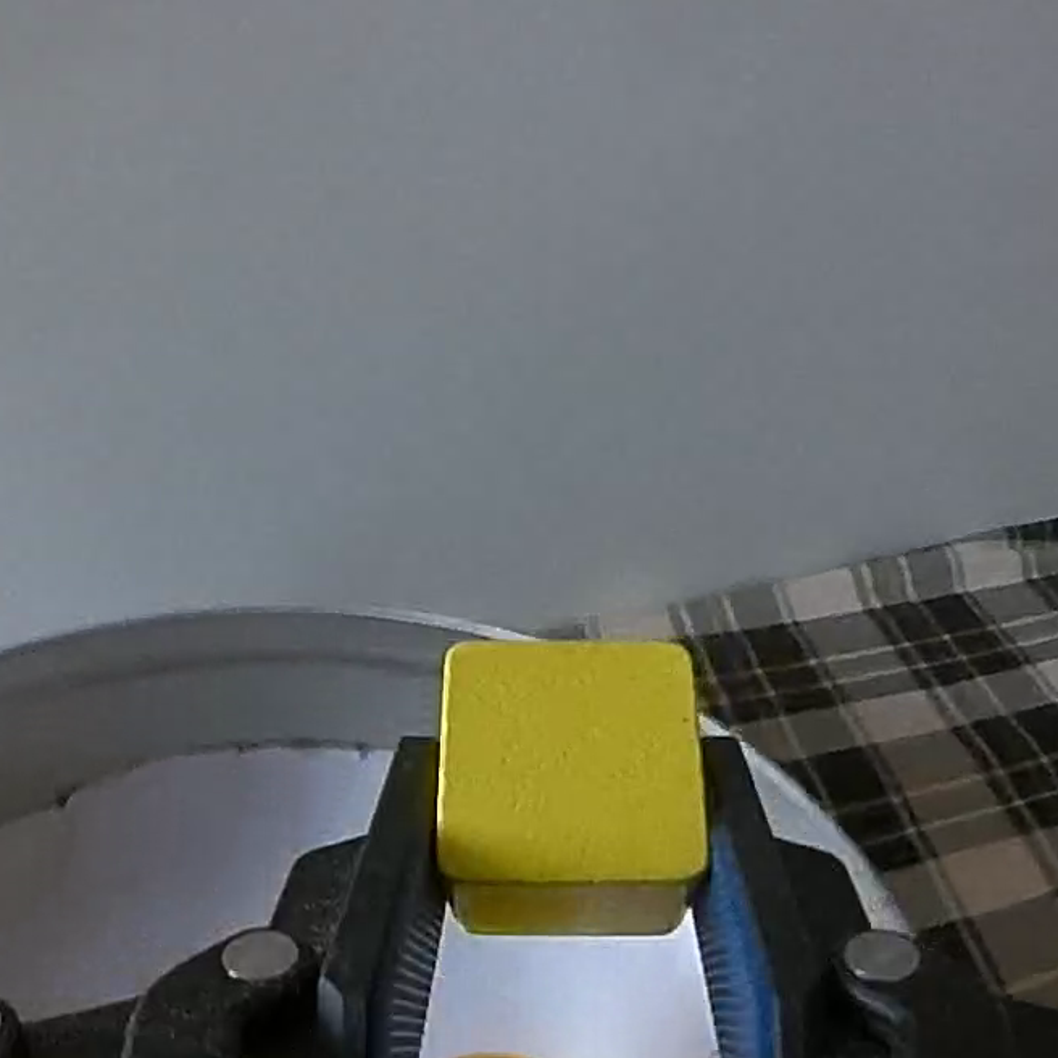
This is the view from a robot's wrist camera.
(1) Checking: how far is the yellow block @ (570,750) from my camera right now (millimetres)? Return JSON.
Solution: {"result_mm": 104}
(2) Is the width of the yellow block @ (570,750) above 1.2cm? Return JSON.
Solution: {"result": true}
